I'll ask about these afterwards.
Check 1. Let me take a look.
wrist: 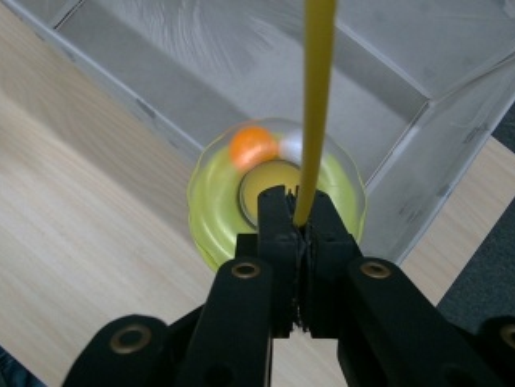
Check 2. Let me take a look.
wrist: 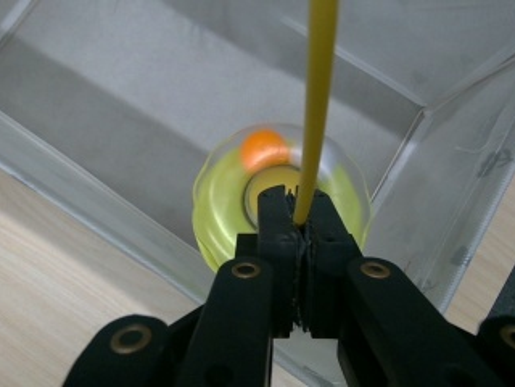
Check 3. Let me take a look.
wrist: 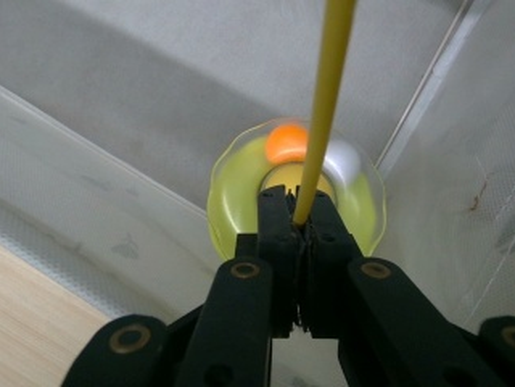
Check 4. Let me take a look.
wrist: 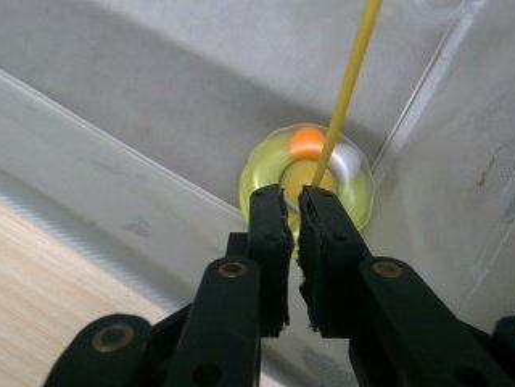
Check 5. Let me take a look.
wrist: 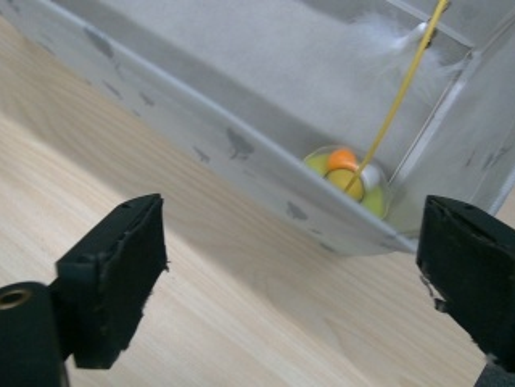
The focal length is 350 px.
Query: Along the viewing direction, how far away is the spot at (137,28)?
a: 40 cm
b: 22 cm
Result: a
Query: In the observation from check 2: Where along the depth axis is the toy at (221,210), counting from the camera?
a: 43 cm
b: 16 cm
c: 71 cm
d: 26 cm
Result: b
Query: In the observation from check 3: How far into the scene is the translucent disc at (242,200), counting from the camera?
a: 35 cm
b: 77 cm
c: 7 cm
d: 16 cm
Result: d
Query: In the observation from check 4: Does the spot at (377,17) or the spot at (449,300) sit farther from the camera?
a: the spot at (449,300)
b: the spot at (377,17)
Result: b
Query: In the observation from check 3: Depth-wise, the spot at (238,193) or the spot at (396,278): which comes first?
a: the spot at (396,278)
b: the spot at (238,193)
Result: a
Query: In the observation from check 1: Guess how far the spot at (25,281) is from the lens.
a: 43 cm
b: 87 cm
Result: a
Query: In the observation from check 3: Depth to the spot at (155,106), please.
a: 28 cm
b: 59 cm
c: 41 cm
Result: a
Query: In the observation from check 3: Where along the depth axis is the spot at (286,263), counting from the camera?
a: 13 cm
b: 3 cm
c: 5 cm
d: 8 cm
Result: d
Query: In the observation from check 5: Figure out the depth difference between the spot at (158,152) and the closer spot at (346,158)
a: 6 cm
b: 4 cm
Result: a
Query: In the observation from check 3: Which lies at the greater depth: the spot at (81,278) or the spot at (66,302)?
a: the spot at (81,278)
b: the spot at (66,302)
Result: b
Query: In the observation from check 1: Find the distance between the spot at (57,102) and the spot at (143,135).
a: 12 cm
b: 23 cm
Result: a
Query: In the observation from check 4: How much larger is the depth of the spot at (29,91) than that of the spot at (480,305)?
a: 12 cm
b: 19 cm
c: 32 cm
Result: b
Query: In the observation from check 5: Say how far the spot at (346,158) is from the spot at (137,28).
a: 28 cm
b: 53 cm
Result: a
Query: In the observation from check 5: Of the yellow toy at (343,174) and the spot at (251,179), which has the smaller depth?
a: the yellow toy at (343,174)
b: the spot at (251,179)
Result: b
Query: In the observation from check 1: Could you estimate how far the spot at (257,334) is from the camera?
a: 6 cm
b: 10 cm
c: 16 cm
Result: a
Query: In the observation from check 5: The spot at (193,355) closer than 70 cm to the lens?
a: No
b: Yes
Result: b
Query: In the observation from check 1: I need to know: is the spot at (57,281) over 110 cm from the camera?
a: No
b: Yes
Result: a
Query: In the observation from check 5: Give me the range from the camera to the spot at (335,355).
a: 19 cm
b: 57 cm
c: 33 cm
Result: c
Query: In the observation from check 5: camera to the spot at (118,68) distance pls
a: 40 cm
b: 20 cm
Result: b
